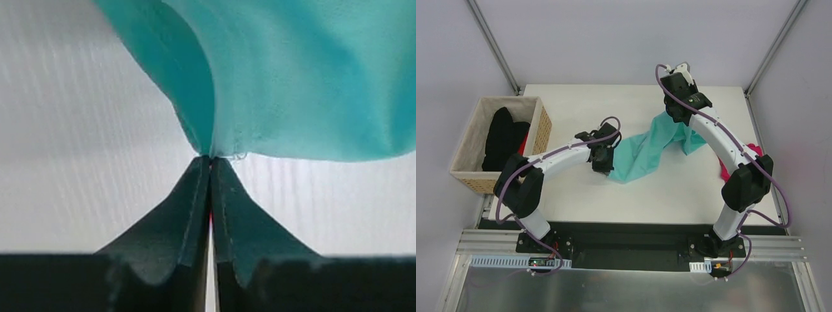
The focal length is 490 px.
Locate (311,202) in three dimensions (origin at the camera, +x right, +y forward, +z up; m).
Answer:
(0.049, 0.236, -0.022)

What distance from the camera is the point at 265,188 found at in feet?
0.746

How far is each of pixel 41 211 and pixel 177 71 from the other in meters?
0.095

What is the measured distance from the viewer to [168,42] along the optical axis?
0.171 meters

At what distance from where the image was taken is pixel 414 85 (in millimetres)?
194

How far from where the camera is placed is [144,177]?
215mm

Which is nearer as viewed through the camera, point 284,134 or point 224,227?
point 224,227

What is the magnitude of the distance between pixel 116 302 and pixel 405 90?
7.33 inches

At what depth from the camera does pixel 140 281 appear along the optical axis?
41 millimetres

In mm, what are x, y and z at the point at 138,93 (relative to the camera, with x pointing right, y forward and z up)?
(-27, 189, 24)

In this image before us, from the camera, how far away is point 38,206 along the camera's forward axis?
0.219 m

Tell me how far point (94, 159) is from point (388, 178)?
5.34 inches

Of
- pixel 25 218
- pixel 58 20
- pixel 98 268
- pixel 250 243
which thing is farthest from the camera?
pixel 25 218

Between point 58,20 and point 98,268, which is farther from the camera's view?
point 58,20

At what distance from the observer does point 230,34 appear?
171 mm

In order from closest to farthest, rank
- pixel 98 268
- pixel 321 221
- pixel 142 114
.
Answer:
1. pixel 98 268
2. pixel 142 114
3. pixel 321 221

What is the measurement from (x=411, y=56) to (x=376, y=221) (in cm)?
9.5

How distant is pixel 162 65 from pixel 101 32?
0.024m

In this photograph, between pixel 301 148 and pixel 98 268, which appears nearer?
pixel 98 268

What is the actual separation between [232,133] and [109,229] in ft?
0.266

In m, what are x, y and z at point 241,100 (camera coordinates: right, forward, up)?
(0.012, 0.184, 0.021)

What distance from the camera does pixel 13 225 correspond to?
0.734ft

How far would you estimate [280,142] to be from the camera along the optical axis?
20.2cm
